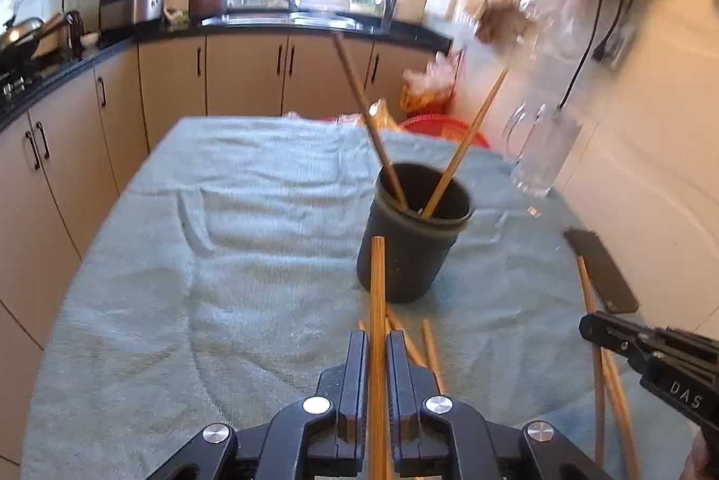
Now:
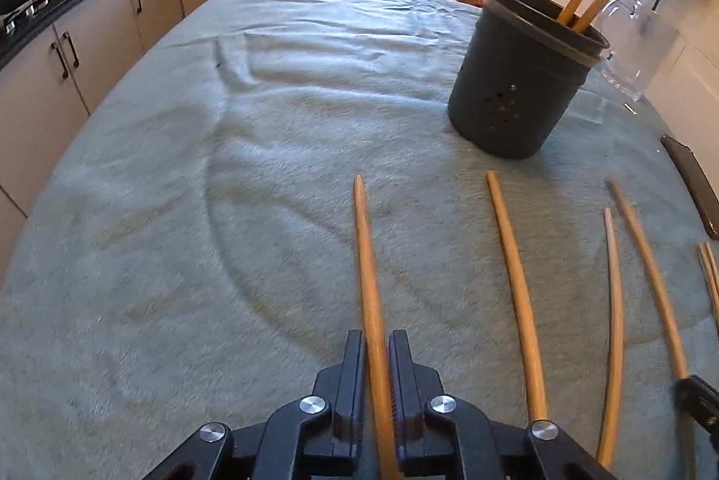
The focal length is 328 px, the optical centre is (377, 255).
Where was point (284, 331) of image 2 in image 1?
hidden
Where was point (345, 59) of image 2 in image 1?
[280, 221]
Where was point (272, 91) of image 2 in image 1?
[227, 258]
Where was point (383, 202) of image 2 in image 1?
[309, 351]
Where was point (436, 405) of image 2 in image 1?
on the gripper
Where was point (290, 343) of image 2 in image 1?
hidden
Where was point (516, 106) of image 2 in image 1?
[401, 270]
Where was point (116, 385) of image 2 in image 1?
[148, 472]
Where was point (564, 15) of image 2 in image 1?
[443, 182]
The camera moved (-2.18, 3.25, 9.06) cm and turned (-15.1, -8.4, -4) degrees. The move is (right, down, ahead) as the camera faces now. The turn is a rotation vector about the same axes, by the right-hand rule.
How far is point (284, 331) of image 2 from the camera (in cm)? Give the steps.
Match in image 1: hidden, so can't triangulate
Depth ≈ 12.7 cm
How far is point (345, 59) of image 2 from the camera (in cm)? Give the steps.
Match in image 1: (280, 221)
Lens distortion: too large to triangulate
Depth ≈ 23.3 cm
